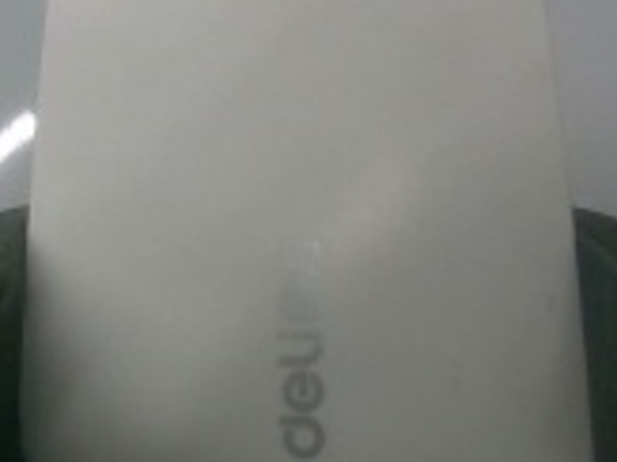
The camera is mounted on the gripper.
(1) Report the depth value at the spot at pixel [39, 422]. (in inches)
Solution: 3.4 in
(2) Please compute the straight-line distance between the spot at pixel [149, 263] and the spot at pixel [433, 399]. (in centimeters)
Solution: 3.4 cm
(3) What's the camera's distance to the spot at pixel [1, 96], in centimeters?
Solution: 14.1 cm
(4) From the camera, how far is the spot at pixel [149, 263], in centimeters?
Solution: 9.0 cm
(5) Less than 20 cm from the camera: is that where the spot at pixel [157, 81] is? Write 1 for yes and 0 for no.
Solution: 1
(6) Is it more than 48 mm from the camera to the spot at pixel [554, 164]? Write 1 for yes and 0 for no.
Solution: 1
